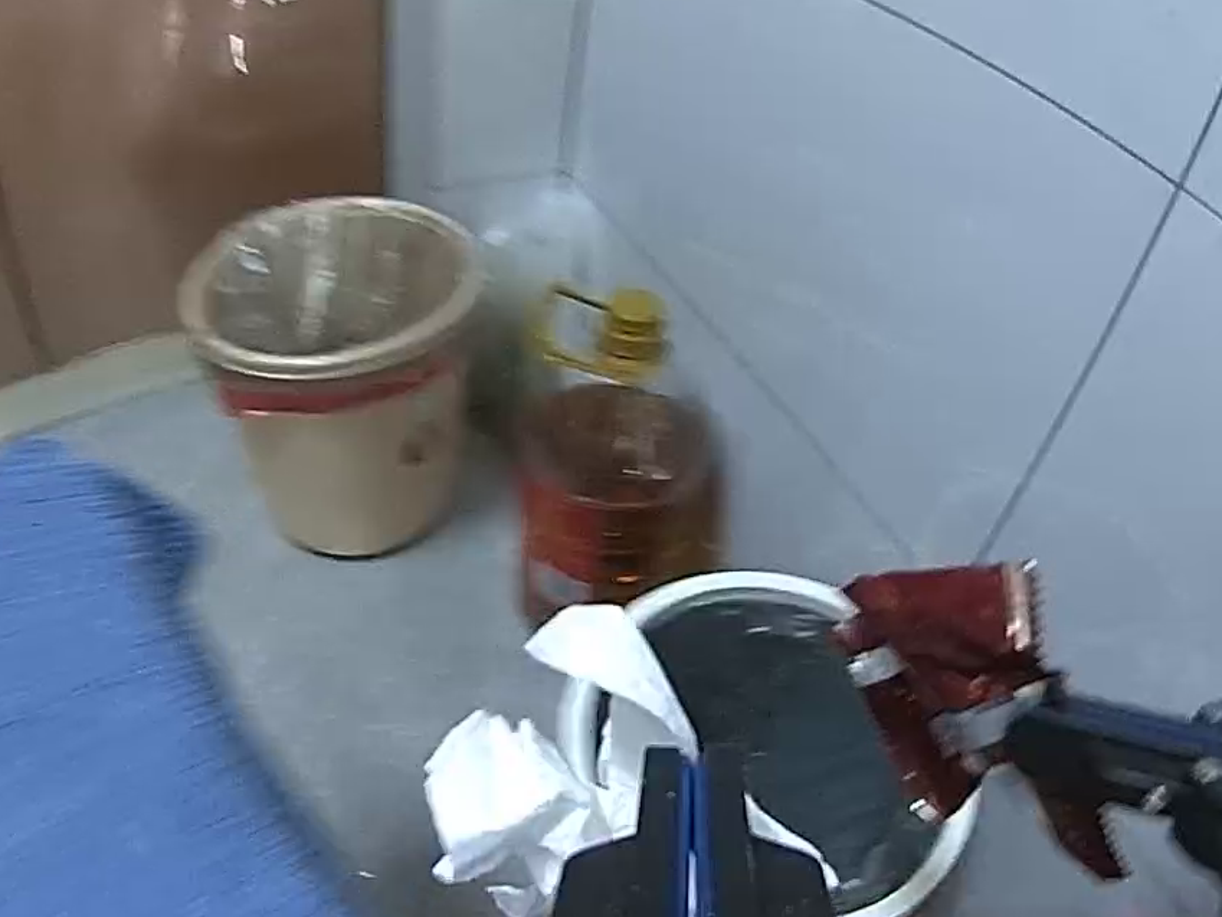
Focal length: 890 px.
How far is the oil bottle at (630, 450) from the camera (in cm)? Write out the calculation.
Physical size ≈ 16.0 cm
Opposite edges: (519, 454), (717, 448)
Size in the image = √((717 − 519)² + (454 − 448)²) = 198 px
Distance = focal length × physical size ÷ size in the image = 890 × 16.0 ÷ 198 = 71.9 cm
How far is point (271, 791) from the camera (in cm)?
24.3
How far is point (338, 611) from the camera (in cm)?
81.8
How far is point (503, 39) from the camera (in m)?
0.708
